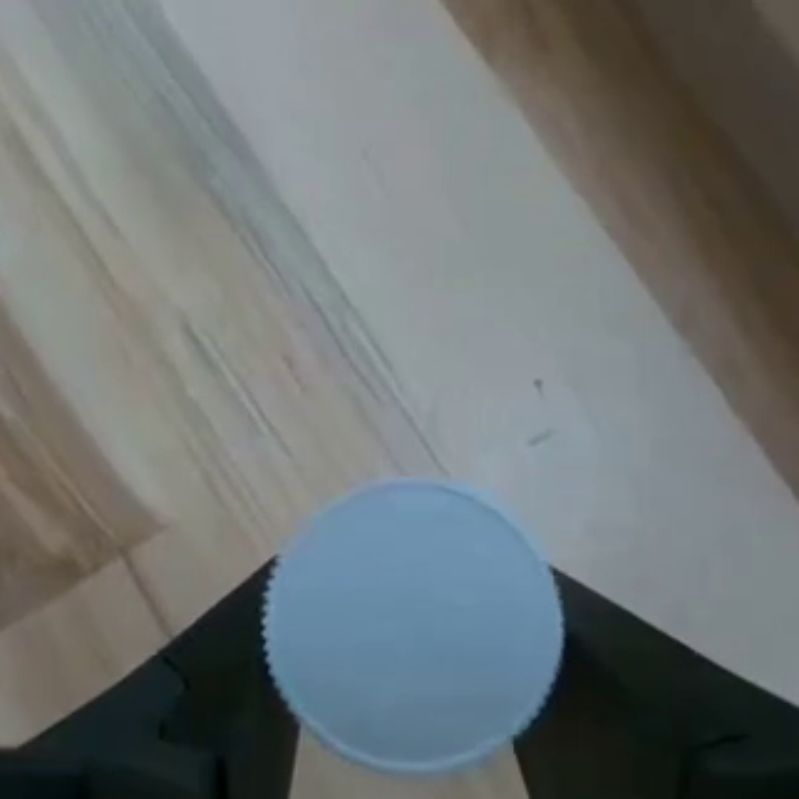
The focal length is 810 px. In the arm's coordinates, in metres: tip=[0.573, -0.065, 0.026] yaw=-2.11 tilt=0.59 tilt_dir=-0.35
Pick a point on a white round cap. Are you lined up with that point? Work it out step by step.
White round cap: pixel (410, 594)
Spot straight below the gripper: (398, 586)
Gap right in the picture ≈ 0.002 m
Gap up in the picture ≈ -0.002 m
Picture right, in the arm's axes = (cos(yaw), sin(yaw)) = (cos(-2.11), sin(-2.11)) = (-0.513, -0.858)
Picture up, in the arm's axes = (-sin(yaw), cos(yaw)) = (0.858, -0.513)
Move = gap right · picture right + gap up · picture up = 0.002 · (-0.513, -0.858) + (-0.002) · (0.858, -0.513) = (-0.003, -0.001) m
New position = tip + move = (0.573, -0.065) + (-0.003, -0.001) = (0.570, -0.066) m
Length of the move = √((-0.003)² + (-0.001)²) = 0.003 m
Lined up (within 0.02 m)? 0.003 < 0.02, so yes
